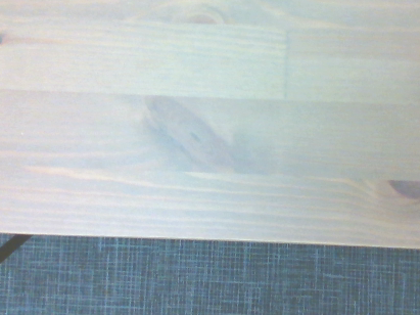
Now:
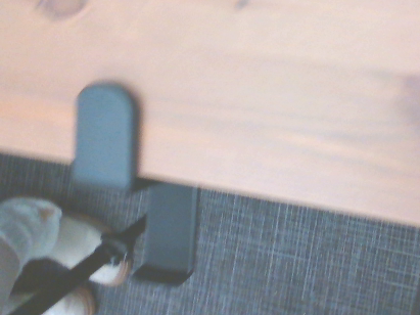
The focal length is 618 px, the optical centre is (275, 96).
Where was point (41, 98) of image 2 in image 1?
out of view
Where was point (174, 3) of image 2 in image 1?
out of view
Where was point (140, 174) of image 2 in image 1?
out of view
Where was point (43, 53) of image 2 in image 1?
out of view
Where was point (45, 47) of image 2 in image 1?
out of view
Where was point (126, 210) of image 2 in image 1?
out of view
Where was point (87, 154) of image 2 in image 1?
out of view
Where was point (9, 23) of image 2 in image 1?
out of view
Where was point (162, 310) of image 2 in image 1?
out of view
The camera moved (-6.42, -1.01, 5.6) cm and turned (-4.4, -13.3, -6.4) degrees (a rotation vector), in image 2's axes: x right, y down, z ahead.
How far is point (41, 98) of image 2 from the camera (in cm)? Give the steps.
Match in image 1: out of view, so can't triangulate
Depth ≈ 39.0 cm
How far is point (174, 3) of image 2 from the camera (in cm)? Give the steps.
Match in image 1: out of view, so can't triangulate
Depth ≈ 36.9 cm
